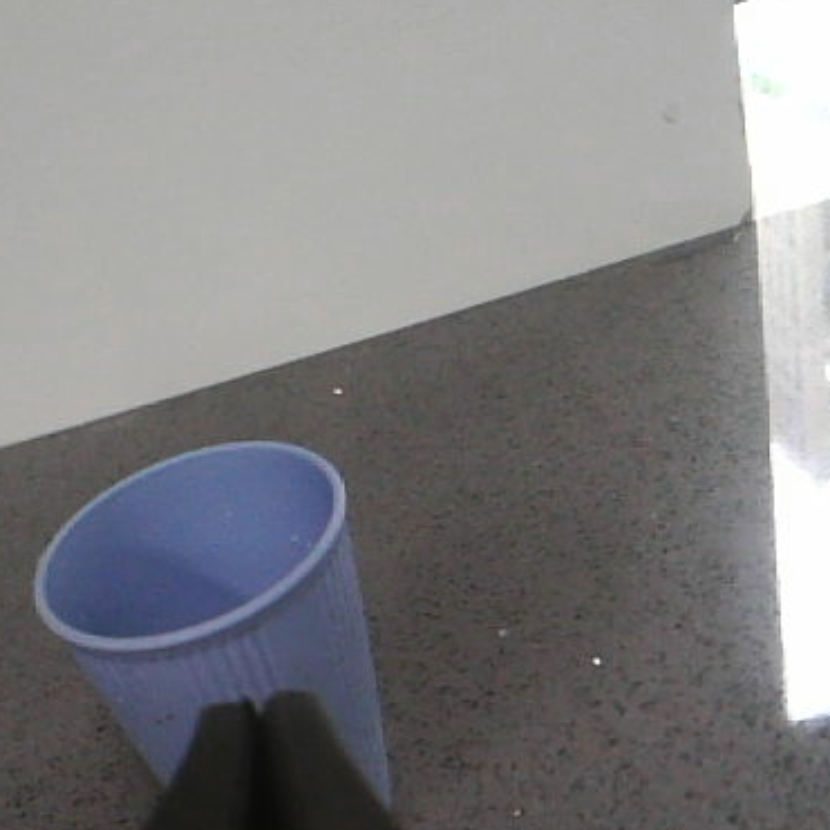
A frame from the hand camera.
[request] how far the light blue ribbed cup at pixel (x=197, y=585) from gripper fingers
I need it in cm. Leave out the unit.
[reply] 20.2
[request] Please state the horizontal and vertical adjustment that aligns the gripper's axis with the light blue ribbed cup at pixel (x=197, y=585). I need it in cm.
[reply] 1.7 to the left and 6.9 down
